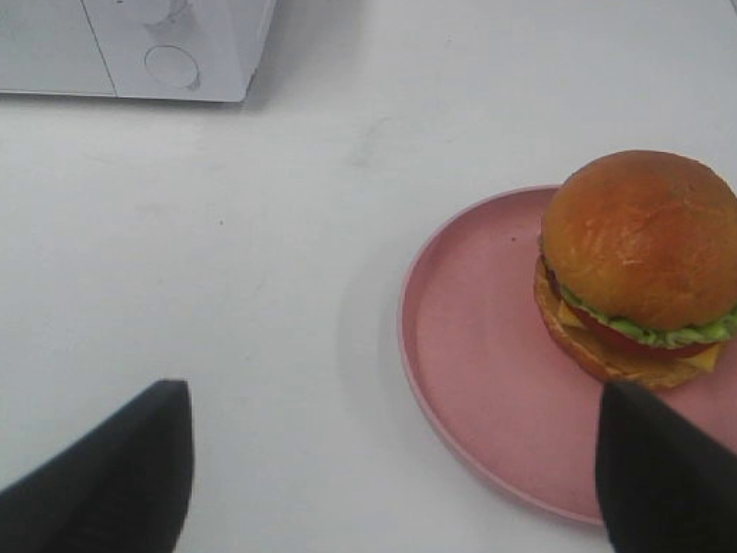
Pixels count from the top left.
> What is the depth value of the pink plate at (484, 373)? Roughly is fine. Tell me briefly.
The camera is 0.39 meters from the pink plate at (484, 373).
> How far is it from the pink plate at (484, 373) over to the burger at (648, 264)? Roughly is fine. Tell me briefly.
Around 0.11 meters.
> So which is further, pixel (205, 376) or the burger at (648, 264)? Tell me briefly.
I think pixel (205, 376).
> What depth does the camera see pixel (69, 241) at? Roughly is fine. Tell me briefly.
0.46 meters.
